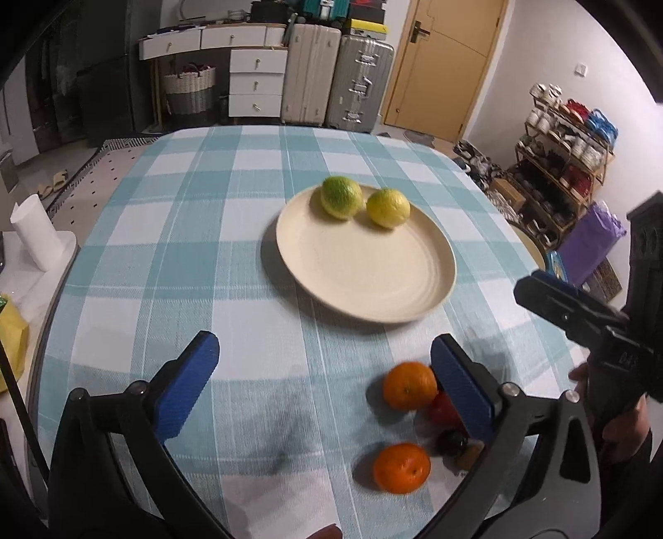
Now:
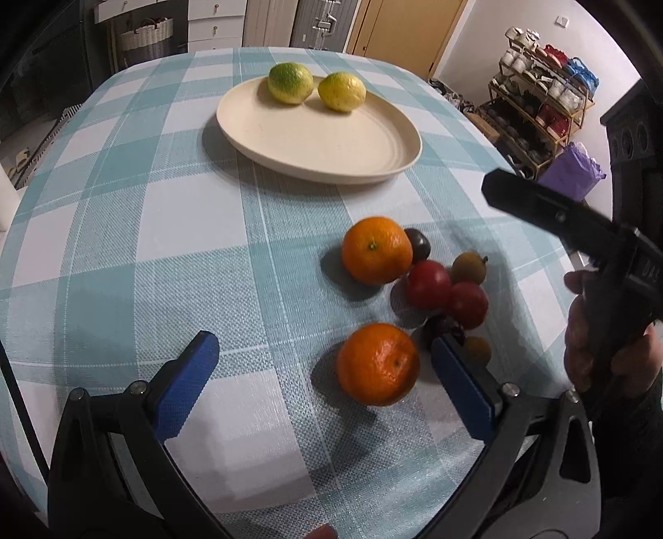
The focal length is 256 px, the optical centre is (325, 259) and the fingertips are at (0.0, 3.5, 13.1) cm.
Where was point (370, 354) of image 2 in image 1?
[397, 466]
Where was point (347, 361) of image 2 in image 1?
[380, 467]
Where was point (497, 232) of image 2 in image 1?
[512, 342]
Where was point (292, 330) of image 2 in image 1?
[342, 442]
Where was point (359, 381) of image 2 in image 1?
[388, 481]
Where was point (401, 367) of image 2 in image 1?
[417, 474]
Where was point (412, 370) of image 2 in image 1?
[424, 474]
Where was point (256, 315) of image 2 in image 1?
[315, 430]
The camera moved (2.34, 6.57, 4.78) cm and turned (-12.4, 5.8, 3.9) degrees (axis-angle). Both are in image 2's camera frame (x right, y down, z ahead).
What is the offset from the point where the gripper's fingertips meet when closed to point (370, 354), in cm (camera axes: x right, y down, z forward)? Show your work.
Match in image 1: (397, 466)
Lens distortion: too large to triangulate
Estimated depth ≈ 11.7 cm
Right of the camera ≈ 2.2 cm
Down from the camera ≈ 4.6 cm
From the fingertips = (right, down, depth) - fingertips = (2.2, 4.6, 11.7) - (0.0, 3.5, 13.1) = (2.2, 1.1, -1.4) cm
If I closed now, would that point be between the fingertips? maybe
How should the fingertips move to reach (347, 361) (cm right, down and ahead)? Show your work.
Match in image 1: (380, 467)
Lens distortion: too large to triangulate
Estimated depth ≈ 12.0 cm
Right of the camera ≈ 1.1 cm
Down from the camera ≈ 5.1 cm
From the fingertips = (right, down, depth) - fingertips = (1.1, 5.1, 12.0) - (0.0, 3.5, 13.1) = (1.1, 1.6, -1.1) cm
If I closed now, would that point be between the fingertips? maybe
